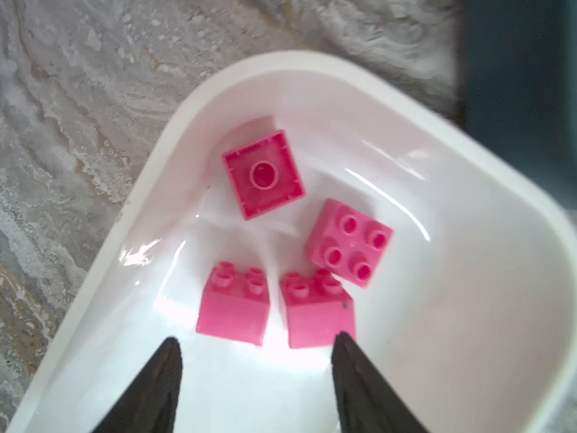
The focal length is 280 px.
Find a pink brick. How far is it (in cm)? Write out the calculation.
Location: (349, 239)
Opposite edges: (332, 272), (362, 213)
Apparent size = sqrt((362 - 332)^2 + (272 - 213)^2) = 66 px
Real size ≈ 3.1 cm
Distance from the camera = focal length * real size / apparent size = 280 * 3.1 / 66 = 13.2 cm
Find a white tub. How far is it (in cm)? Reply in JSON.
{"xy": [473, 309], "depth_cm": 13.6}
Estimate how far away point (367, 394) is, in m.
0.067
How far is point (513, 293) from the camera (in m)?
0.119
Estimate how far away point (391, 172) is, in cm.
14.4
